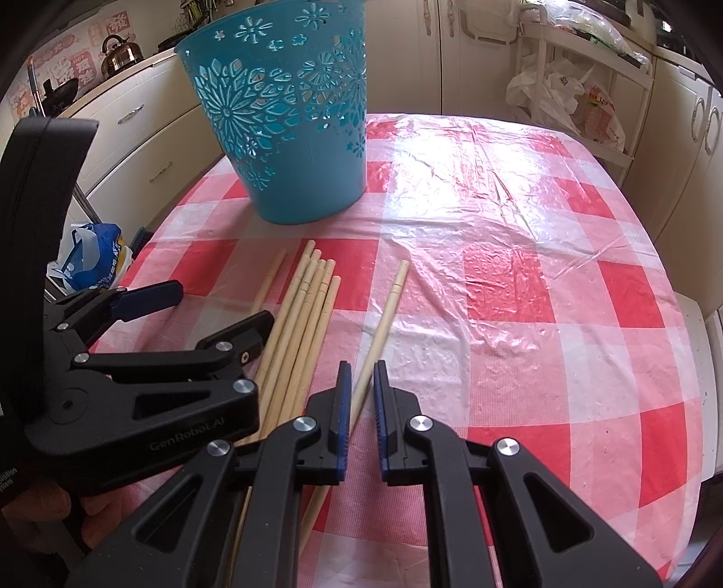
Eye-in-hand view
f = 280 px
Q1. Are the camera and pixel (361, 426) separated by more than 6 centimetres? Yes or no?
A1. yes

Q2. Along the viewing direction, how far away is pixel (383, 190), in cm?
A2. About 21.4 centimetres from the camera.

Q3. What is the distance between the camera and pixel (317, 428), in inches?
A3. The camera is 3.0 inches from pixel (317, 428).

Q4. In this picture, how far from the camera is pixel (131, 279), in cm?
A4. 19.5 centimetres, roughly.

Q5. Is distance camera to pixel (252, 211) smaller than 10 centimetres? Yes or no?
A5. no

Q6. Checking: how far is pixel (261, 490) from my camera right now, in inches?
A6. The depth is 1.9 inches.

